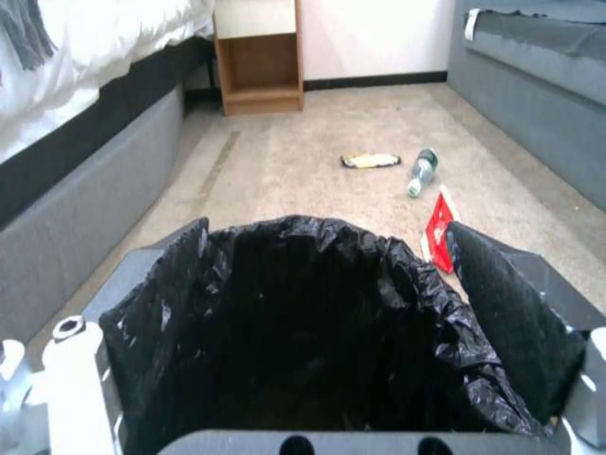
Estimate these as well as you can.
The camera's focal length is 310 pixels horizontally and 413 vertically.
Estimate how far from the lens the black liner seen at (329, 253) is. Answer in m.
0.255
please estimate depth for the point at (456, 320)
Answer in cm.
19.4
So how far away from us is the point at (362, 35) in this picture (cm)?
163.6
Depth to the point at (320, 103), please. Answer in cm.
155.3
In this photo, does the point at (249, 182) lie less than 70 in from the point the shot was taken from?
yes
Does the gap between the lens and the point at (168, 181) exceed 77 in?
no
